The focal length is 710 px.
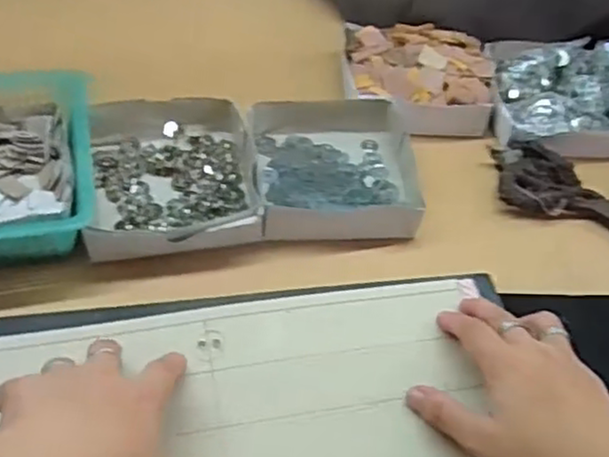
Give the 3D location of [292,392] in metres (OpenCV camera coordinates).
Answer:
(-0.008, 0.105, 0.456)

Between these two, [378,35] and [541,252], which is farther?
[378,35]

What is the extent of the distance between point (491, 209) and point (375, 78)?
0.165 metres

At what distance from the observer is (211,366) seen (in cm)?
45.9

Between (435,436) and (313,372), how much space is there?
8.8 centimetres

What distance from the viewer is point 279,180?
60.9cm

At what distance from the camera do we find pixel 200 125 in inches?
24.73

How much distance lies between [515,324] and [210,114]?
1.049 feet

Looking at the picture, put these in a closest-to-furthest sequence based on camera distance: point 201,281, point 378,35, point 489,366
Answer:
1. point 489,366
2. point 201,281
3. point 378,35

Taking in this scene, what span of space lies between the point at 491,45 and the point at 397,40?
9.9 cm

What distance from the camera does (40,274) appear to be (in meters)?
0.531

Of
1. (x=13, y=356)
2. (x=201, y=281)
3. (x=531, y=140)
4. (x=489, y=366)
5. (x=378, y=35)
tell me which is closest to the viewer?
(x=489, y=366)

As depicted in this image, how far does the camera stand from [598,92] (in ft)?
2.202

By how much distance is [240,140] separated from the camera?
24.45 inches

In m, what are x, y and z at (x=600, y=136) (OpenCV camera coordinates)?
(0.278, -0.086, 0.653)

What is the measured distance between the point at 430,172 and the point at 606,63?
0.224 m

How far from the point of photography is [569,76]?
0.685m

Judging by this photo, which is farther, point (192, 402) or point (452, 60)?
point (452, 60)

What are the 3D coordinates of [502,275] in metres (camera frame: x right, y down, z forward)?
(0.166, 0.039, 0.587)

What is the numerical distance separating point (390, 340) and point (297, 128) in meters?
0.244

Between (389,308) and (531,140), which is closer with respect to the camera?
(389,308)

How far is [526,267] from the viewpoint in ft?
1.936

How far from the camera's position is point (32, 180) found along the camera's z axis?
57.8 centimetres
